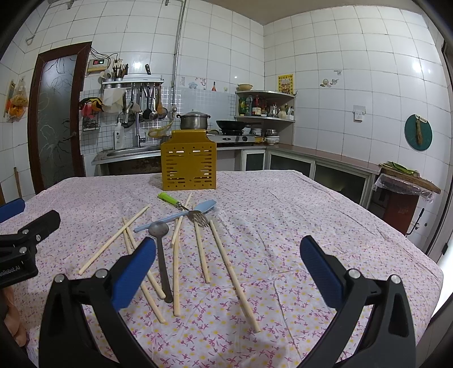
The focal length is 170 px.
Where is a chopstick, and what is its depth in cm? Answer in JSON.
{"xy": [247, 311], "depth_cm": 14.2}
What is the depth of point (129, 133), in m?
1.382
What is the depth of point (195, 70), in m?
1.573
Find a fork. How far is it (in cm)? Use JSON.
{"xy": [198, 216], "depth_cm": 32.7}
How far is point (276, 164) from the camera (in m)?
1.655
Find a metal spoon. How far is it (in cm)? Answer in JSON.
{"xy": [158, 229], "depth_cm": 27.2}
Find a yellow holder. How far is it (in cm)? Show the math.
Position in the image: (189, 155)
Edge pixels: (161, 160), (216, 159)
Size in pixels = √((216 − 161)² + (160 − 159)²) = 55 px
Physical size ≈ 15.0 cm
Depth = focal length × physical size / size in pixels = 170 × 15.0 / 55 = 46.4 cm
